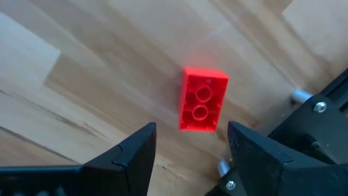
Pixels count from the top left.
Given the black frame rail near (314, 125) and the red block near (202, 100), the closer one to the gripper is the red block.
